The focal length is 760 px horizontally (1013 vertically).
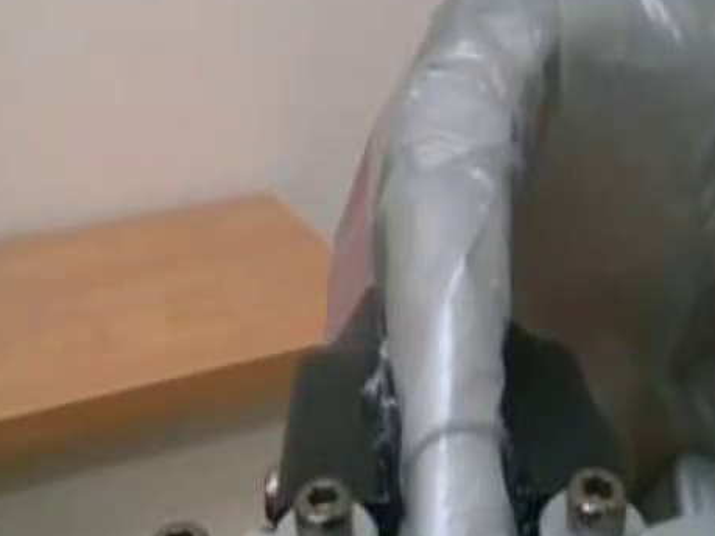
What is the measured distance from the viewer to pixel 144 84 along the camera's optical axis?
0.647 metres

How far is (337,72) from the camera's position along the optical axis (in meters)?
0.700

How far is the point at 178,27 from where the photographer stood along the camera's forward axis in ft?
2.128

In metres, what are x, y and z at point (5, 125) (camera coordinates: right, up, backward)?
(-0.286, 0.087, -0.618)

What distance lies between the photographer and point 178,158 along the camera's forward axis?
666 mm

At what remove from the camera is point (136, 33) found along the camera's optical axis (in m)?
0.638

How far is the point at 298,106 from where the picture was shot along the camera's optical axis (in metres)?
0.693

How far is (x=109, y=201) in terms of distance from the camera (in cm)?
65.4

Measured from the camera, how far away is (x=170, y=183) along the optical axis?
0.667 m

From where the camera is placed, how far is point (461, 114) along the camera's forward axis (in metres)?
0.132

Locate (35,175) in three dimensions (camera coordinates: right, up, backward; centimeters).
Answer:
(-26.8, 5.8, -63.2)
